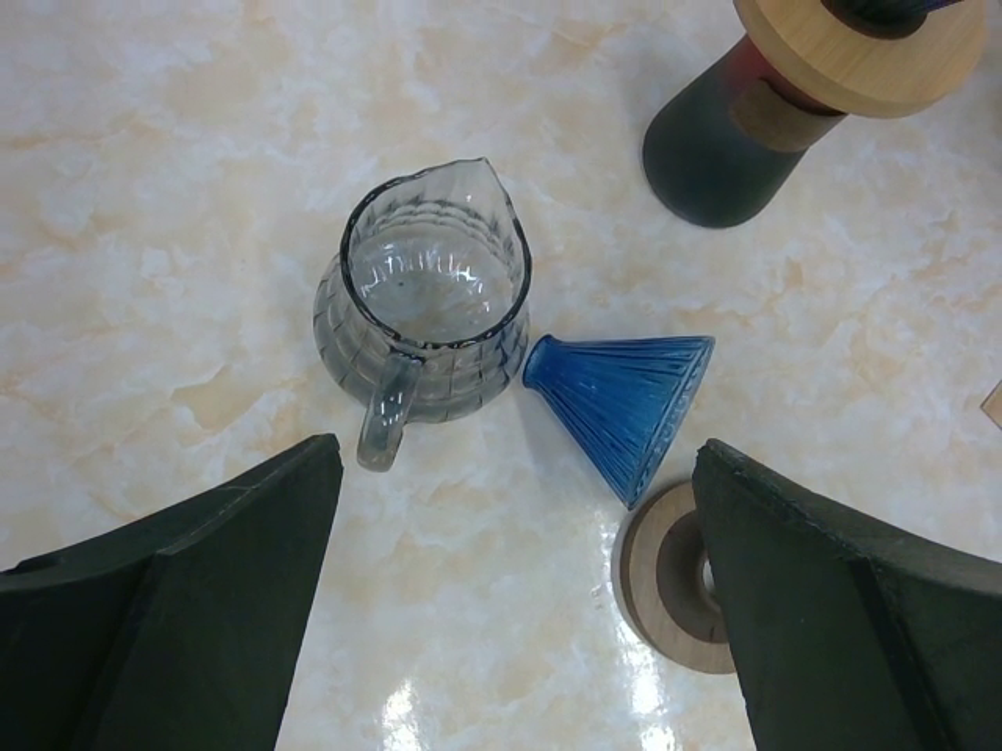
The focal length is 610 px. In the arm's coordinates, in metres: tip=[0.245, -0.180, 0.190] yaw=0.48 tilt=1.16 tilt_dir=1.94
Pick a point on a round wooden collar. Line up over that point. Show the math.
Round wooden collar: at (674, 614)
Spot straight below the gripper: (438, 505)
Error right in the picture ≈ 0.121 m
Error up in the picture ≈ -0.054 m
Picture right, in the arm's axes = (cos(yaw), sin(yaw)) = (cos(0.48), sin(0.48)) = (0.887, 0.462)
Picture up, in the arm's axes = (-sin(yaw), cos(yaw)) = (-0.462, 0.887)
Move = error right × picture right + error up × picture up = 0.121 × (0.887, 0.462) + (-0.054) × (-0.462, 0.887) = (0.132, 0.008) m
Target = tip + move = (0.245, -0.180) + (0.132, 0.008) = (0.377, -0.172) m
Distance to move = √(0.132² + 0.008²) = 0.132 m
Lined up before the move (within 0.02 m)? 0.132 ≥ 0.02, so no
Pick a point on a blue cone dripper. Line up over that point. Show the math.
Blue cone dripper: at (620, 395)
Spot straight below the gripper: (438, 505)
Error right in the picture ≈ 0.077 m
Error up in the picture ≈ 0.048 m
Picture right, in the arm's axes = (cos(yaw), sin(yaw)) = (cos(0.48), sin(0.48)) = (0.887, 0.462)
Picture up, in the arm's axes = (-sin(yaw), cos(yaw)) = (-0.462, 0.887)
Move = error right × picture right + error up × picture up = 0.077 × (0.887, 0.462) + 0.048 × (-0.462, 0.887) = (0.046, 0.078) m
Target = tip + move = (0.245, -0.180) + (0.046, 0.078) = (0.291, -0.102) m
Distance to move = √(0.046² + 0.078²) = 0.091 m
Lined up before the move (within 0.02 m)? 0.091 ≥ 0.02, so no
